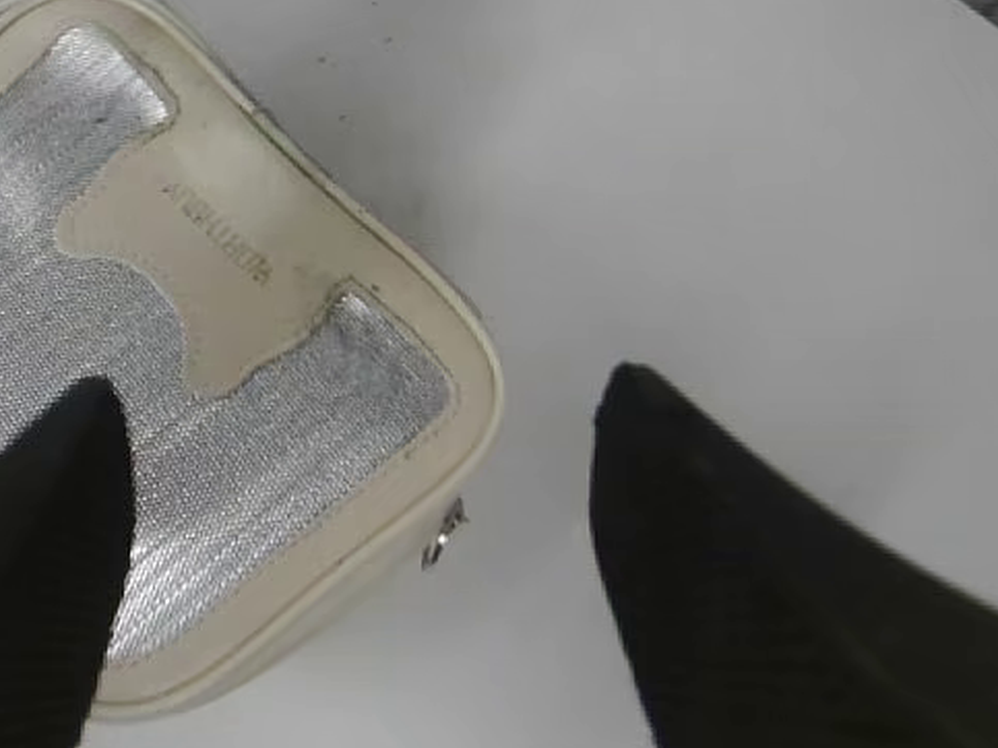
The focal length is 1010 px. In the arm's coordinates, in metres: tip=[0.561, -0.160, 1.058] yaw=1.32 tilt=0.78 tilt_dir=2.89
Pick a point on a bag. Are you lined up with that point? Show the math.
Bag: at (127, 348)
Spot straight below the gripper: (359, 533)
Offset right in the picture ≈ -0.056 m
Offset up in the picture ≈ 0.046 m
Picture right, in the arm's axes = (cos(yaw), sin(yaw)) = (cos(1.32), sin(1.32)) = (0.248, 0.969)
Picture up, in the arm's axes = (-sin(yaw), cos(yaw)) = (-0.969, 0.248)
Move = offset right × picture right + offset up × picture up = -0.056 × (0.248, 0.969) + 0.046 × (-0.969, 0.248) = (-0.058, -0.043) m
New position = tip + move = (0.561, -0.160) + (-0.058, -0.043) = (0.503, -0.203) m
Length of the move = √((-0.058)² + (-0.043)²) = 0.072 m
Lined up (within 0.02 m)? 0.072 ≥ 0.02, so no
